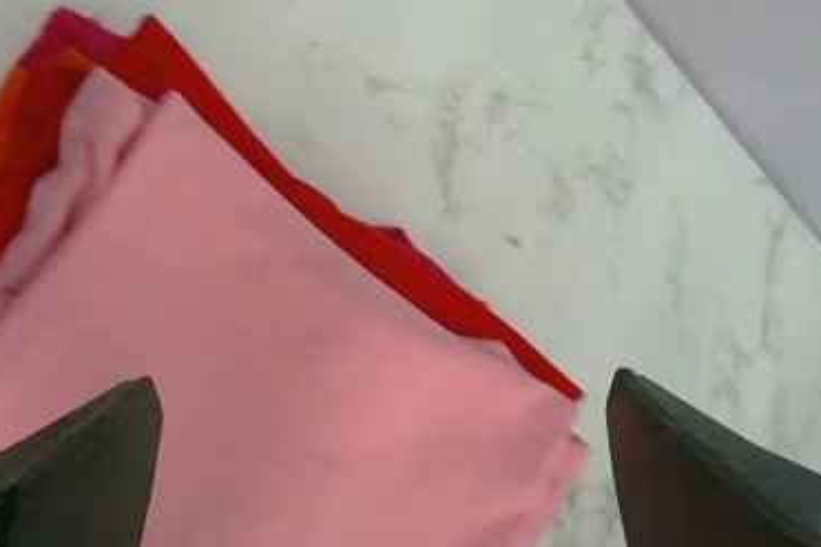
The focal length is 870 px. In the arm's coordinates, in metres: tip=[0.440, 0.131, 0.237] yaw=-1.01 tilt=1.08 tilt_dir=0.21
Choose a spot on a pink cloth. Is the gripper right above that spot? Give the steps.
Pink cloth: at (364, 472)
Going straight down, the gripper lands at: (74, 380)
Error right in the image ≈ 0.077 m
Error up in the image ≈ -0.032 m
Image right, in the arm's axes = (cos(yaw), sin(yaw)) = (cos(-1.01), sin(-1.01)) = (0.532, -0.847)
Image up, in the arm's axes = (-sin(yaw), cos(yaw)) = (0.847, 0.532)
Move = error right × image right + error up × image up = 0.077 × (0.532, -0.847) + (-0.032) × (0.847, 0.532) = (0.014, -0.082) m
Target = tip + move = (0.440, 0.131) + (0.014, -0.082) = (0.454, 0.049) m
Length of the move = √(0.014² + (-0.082)²) = 0.083 m
Lined up (within 0.02 m)? 0.083 ≥ 0.02, so no
